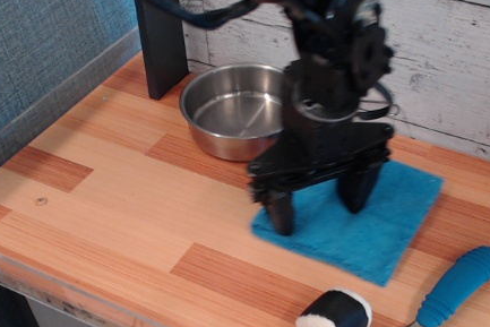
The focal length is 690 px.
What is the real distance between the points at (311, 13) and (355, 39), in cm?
4.6
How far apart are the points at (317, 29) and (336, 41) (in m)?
0.011
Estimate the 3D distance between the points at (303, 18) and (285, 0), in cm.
2.5
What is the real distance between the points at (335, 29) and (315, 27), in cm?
1.0
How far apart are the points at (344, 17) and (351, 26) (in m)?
0.010
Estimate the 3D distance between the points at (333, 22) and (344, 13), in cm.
0.8
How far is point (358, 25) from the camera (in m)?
0.333
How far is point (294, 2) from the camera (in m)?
0.295
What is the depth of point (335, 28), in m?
0.320
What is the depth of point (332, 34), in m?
0.321
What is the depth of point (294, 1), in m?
0.295
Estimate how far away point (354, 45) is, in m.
0.346
